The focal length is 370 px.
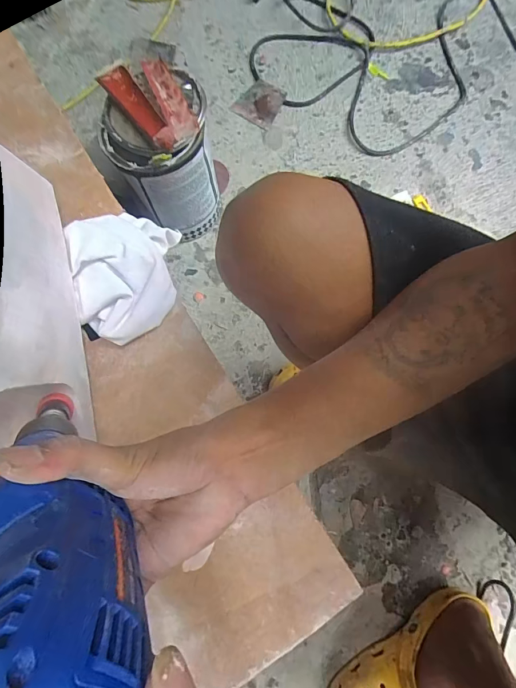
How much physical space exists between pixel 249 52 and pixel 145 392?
2.669 ft

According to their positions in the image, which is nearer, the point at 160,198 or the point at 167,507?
the point at 167,507

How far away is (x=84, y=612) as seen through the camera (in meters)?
0.13

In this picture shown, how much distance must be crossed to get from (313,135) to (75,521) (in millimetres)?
813

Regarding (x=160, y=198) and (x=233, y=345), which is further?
(x=233, y=345)

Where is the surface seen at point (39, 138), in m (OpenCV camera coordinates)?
(-0.280, -0.263, 0.472)

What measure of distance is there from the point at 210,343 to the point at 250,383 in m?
0.11

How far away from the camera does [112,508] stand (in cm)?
19.5

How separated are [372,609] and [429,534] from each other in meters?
0.15

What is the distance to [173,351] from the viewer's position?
1.317 ft

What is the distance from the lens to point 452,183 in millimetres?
737

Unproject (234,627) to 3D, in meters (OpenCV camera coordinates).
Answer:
(-0.022, 0.263, 0.343)

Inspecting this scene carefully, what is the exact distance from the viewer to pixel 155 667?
5.05 inches

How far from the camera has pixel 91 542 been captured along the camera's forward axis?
6.17 inches

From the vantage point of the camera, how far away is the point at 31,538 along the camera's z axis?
0.14 m

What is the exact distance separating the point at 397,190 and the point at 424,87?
256mm

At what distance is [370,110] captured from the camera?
78.0 cm

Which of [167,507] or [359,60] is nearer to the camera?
[167,507]

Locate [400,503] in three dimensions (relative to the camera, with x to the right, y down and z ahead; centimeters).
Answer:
(23.5, 26.3, 61.0)

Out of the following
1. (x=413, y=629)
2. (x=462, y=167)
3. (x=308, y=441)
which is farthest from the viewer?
(x=462, y=167)

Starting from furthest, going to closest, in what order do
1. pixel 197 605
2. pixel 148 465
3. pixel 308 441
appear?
pixel 197 605
pixel 308 441
pixel 148 465

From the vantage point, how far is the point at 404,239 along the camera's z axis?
0.27 m

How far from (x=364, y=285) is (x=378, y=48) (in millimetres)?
839
